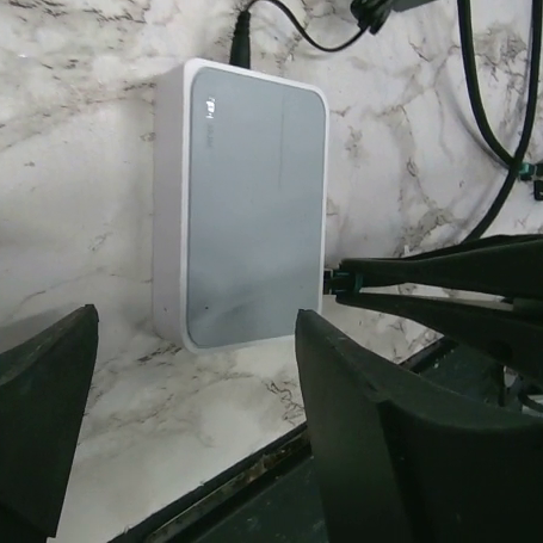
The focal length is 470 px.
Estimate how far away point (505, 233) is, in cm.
39.2
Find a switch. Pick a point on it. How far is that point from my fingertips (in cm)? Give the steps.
Where the fingertips would meet: at (196, 321), depth ≈ 14.9 cm
Switch: at (250, 209), depth ≈ 17.8 cm
Ahead = object depth − fingertip depth = 17.8 − 14.9 = 2.9 cm
Right of the fingertips ≈ 1.9 cm
Down from the fingertips ≈ -3.9 cm
Total distance = √(ahead² + right² + down²) = √(2.9² + 1.9² + (-3.9)²) = 5.2 cm
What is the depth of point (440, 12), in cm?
29.5
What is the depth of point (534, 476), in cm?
4.3
